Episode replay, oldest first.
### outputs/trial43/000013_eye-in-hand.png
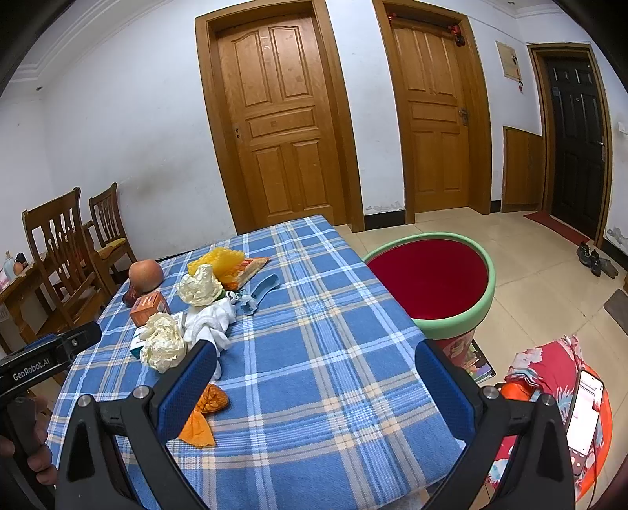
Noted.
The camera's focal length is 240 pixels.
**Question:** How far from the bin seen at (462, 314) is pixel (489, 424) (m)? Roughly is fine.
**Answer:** 0.3 m

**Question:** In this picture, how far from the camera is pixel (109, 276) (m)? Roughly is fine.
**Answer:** 1.2 m

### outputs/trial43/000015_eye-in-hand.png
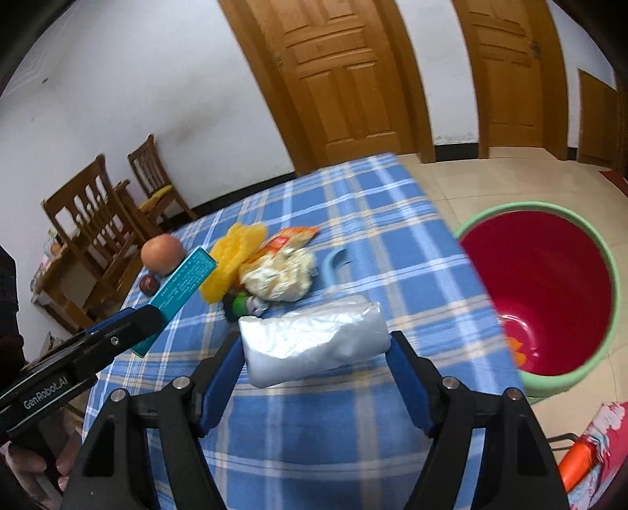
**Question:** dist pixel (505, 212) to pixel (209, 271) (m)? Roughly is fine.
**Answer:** 0.4 m

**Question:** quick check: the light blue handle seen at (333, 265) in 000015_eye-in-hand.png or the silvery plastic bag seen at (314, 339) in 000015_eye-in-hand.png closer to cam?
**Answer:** the silvery plastic bag

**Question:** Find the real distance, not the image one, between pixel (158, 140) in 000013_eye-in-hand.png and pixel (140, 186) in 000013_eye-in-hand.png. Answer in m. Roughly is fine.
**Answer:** 0.4 m

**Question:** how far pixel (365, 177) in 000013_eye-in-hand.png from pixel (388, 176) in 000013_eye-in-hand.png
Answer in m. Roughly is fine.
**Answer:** 0.2 m

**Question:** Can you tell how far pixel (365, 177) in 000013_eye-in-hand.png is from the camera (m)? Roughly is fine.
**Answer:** 1.7 m

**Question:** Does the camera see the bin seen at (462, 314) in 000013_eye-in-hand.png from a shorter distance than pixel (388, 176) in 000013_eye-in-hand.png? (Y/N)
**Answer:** Y

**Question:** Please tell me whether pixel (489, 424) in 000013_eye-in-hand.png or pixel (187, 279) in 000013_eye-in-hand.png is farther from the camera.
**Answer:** pixel (187, 279) in 000013_eye-in-hand.png

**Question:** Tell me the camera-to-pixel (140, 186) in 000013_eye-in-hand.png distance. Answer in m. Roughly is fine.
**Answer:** 1.5 m

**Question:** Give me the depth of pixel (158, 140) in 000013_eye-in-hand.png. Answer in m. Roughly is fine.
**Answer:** 1.3 m

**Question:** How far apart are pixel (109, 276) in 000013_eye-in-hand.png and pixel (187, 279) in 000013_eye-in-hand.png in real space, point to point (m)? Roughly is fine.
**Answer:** 1.5 m

